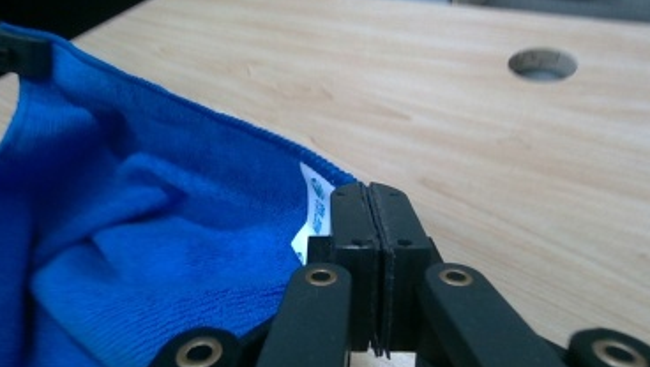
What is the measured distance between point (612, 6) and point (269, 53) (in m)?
1.61

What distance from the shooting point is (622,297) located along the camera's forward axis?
0.17m

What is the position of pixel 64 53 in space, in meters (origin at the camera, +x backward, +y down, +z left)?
(-0.240, -0.080, 0.161)

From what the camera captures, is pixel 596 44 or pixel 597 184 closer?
pixel 597 184

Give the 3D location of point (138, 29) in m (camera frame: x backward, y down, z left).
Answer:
(-0.510, -0.203, 0.245)

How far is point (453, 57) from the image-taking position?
333 mm

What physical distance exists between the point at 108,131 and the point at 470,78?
0.880 feet

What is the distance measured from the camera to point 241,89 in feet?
1.18

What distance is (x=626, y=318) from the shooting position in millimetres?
165

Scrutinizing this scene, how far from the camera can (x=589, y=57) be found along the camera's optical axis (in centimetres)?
29.8

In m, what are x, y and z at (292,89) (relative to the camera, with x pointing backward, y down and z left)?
(-0.343, -0.084, 0.029)

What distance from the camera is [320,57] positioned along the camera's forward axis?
0.37m

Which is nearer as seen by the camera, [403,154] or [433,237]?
[433,237]

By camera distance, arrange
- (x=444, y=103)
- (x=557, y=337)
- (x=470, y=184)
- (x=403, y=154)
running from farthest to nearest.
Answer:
(x=444, y=103) → (x=403, y=154) → (x=470, y=184) → (x=557, y=337)

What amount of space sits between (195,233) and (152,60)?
0.28m

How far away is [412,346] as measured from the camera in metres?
0.08

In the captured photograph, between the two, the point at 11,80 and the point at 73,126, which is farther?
the point at 11,80

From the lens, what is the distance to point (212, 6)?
519 millimetres

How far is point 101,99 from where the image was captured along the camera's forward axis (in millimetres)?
239

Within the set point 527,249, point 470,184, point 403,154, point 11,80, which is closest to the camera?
point 527,249

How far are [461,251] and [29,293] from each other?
25.0 centimetres

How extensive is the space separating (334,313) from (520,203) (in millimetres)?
191

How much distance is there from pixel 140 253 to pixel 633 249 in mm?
266
